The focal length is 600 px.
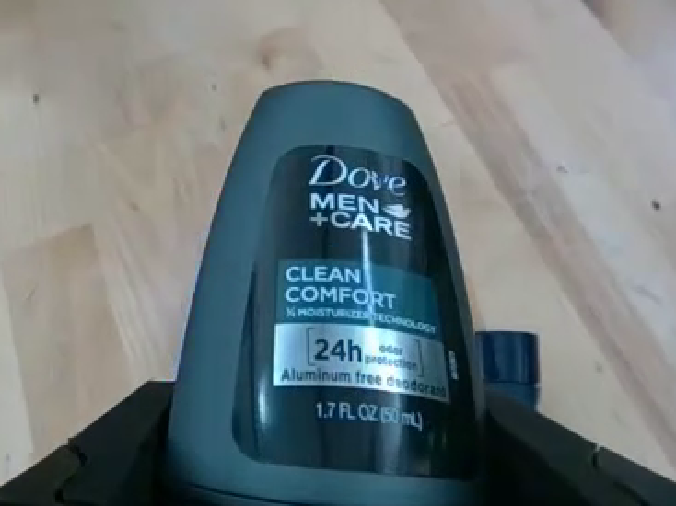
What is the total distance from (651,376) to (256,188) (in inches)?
8.62

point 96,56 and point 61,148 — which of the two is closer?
point 61,148

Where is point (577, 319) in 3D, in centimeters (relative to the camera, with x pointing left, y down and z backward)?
(-9.9, 2.8, -26.4)

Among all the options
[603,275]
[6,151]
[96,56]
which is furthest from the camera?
[96,56]

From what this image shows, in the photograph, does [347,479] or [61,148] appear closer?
[347,479]

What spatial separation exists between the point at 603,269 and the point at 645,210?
0.121ft

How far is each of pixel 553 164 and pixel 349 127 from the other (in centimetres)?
22.3

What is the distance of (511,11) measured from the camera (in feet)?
1.129

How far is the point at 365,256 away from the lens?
8.6 cm

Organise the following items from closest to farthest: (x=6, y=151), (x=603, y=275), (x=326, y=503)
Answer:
(x=326, y=503) < (x=603, y=275) < (x=6, y=151)

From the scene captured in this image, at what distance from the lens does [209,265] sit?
91 millimetres

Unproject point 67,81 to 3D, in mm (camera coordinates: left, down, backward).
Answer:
(155, -98, -328)

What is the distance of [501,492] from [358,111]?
63 mm

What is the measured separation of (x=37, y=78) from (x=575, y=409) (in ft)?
1.064

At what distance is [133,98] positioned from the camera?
0.322m

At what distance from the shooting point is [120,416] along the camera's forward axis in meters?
0.080

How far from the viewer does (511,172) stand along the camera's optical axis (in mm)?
298

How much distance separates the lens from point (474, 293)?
270 mm

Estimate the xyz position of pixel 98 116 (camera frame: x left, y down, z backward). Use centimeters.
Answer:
(13.1, -7.5, -31.7)

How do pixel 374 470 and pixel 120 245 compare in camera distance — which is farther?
pixel 120 245

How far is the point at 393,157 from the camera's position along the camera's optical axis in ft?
0.326

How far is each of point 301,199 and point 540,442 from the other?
47 millimetres

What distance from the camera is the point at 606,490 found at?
67 millimetres
